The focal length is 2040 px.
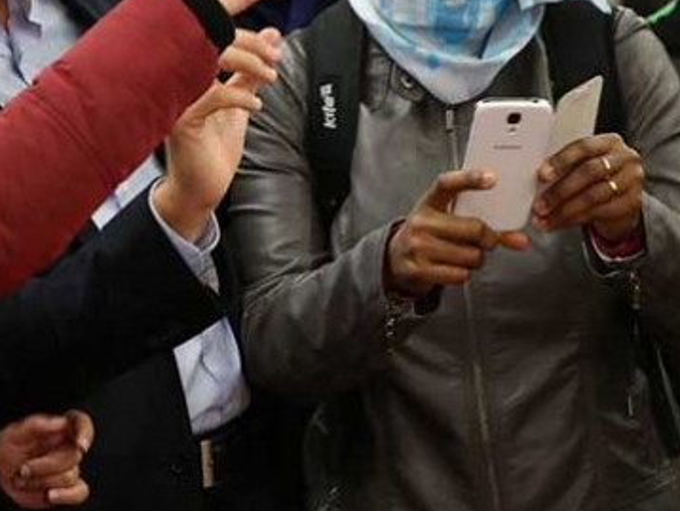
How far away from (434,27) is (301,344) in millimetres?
517

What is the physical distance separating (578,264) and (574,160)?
9.7 inches

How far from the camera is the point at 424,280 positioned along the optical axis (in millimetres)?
2683

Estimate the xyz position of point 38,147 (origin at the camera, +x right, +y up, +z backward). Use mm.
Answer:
(-311, 112, -2094)

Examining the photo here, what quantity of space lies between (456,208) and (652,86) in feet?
1.60

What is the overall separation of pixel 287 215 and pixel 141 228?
499mm

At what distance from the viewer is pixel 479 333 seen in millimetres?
2878

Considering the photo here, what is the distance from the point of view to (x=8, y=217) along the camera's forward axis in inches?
82.4

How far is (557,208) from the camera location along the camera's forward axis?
8.87 feet

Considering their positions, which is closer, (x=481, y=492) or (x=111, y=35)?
(x=111, y=35)

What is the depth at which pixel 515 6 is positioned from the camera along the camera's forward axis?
3.02 metres

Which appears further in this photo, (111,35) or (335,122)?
(335,122)

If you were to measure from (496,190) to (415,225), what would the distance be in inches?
4.5

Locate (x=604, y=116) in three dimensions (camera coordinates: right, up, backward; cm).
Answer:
(38, 20, -297)

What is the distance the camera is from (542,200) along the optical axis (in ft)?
8.91

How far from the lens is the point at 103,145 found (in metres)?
2.12

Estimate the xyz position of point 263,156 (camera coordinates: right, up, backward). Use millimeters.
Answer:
(-113, 144, -2979)

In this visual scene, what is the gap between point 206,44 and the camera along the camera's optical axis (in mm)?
2181

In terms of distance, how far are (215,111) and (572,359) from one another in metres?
0.69

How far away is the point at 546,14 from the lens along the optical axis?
3.04 m
